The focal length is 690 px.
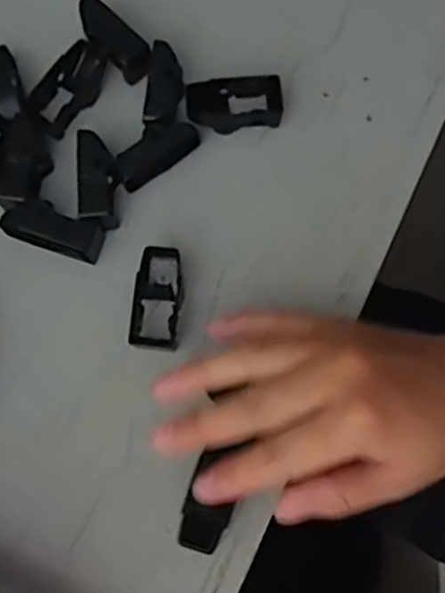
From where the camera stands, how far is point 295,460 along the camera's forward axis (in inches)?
10.85

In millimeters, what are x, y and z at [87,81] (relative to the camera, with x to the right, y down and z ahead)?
(-74, -116, 387)

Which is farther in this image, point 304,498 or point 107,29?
point 107,29

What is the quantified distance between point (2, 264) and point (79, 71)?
0.378ft

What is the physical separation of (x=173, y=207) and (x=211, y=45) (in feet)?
0.33

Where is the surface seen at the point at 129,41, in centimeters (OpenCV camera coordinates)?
(-4.9, -13.3, 37.3)

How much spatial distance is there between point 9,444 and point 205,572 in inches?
4.55

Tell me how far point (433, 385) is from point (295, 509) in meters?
0.08

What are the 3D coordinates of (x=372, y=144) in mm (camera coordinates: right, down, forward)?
(79, -79, 371)

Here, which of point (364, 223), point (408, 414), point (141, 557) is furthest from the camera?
point (364, 223)

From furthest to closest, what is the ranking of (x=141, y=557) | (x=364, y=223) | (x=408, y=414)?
(x=364, y=223) → (x=141, y=557) → (x=408, y=414)

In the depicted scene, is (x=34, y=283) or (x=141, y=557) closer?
(x=141, y=557)

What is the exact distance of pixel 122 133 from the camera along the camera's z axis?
14.53 inches

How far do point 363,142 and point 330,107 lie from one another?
2.7cm

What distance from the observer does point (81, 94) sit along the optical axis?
0.39m

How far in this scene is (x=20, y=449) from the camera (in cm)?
33.6

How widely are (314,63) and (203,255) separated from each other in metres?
0.12

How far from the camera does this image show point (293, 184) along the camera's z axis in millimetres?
369

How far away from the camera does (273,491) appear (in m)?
0.28

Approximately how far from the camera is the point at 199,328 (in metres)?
0.34

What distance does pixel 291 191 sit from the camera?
0.37m

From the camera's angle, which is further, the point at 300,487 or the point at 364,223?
the point at 364,223

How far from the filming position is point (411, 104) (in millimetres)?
377
